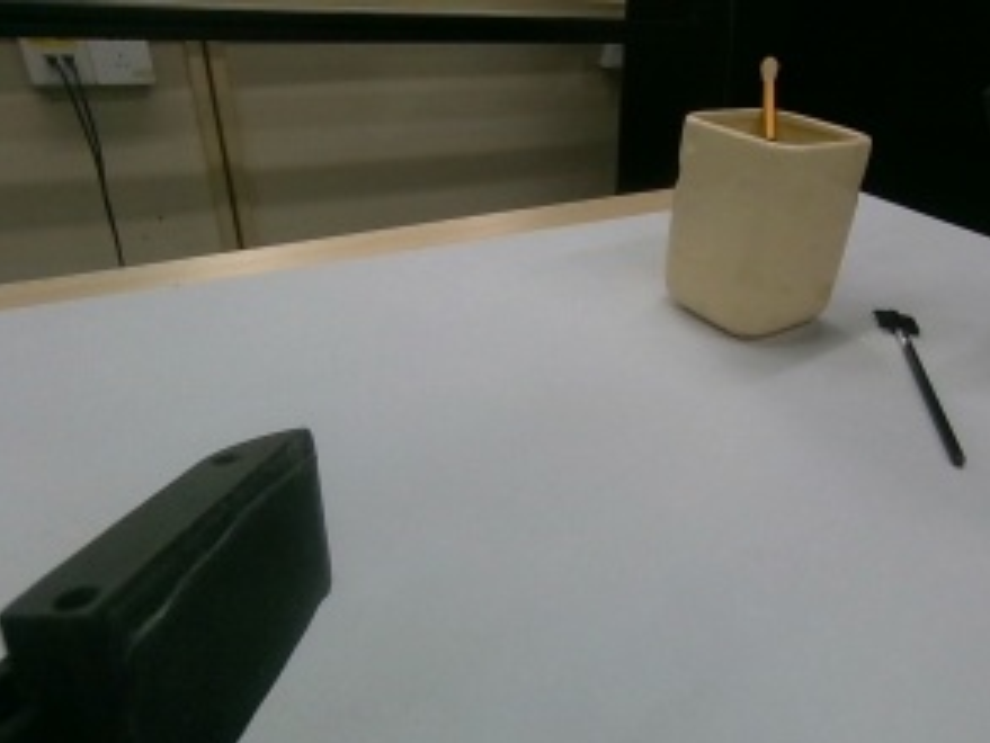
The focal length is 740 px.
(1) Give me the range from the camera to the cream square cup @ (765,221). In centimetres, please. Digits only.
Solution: 38.1
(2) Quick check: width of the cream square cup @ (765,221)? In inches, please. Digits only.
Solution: 3.9
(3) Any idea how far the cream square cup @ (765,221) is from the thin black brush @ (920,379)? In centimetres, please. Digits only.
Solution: 12.0
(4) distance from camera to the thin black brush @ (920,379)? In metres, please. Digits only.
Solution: 0.394
